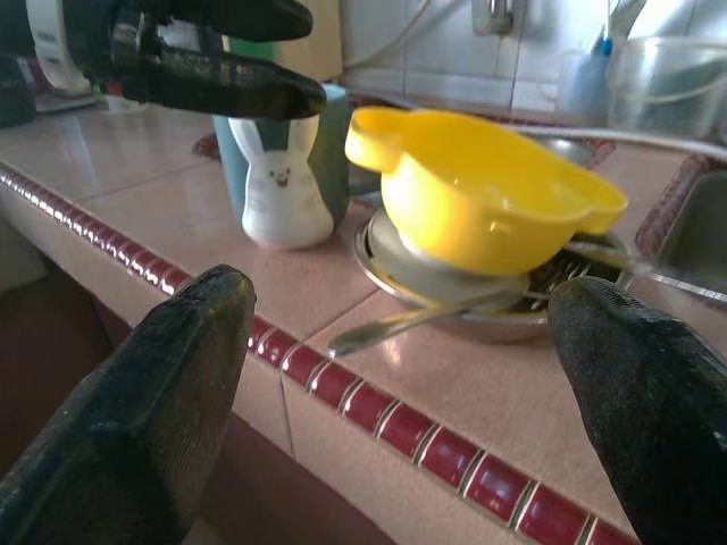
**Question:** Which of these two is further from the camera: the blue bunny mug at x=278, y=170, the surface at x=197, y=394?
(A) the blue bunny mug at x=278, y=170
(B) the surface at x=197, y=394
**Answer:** A

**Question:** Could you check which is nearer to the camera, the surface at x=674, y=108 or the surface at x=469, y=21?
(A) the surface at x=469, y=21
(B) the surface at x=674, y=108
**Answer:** B

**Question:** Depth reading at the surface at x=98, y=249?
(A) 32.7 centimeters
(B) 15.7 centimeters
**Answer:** A

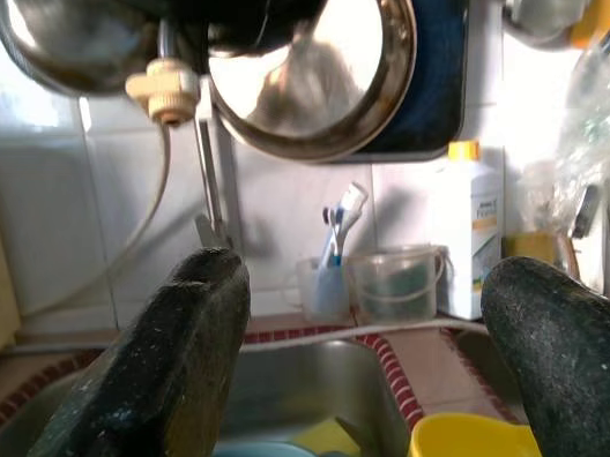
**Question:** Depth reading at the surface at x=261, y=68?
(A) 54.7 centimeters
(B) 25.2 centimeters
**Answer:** A

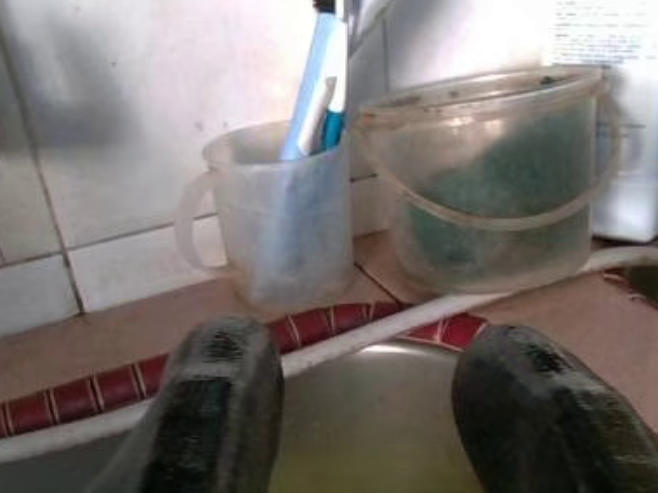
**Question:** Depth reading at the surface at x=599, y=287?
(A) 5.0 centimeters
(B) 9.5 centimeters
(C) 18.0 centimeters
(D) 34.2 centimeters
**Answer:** D

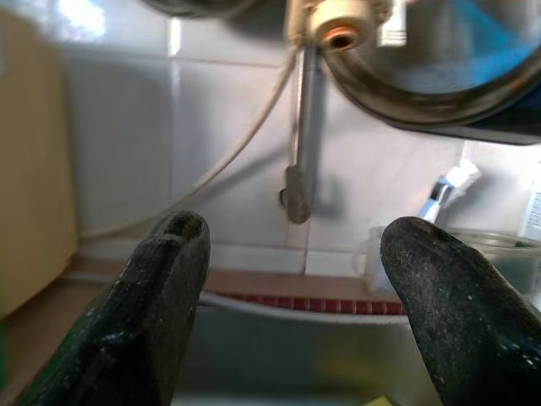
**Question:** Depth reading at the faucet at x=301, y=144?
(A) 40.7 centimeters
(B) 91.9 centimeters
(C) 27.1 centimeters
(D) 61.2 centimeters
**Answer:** A

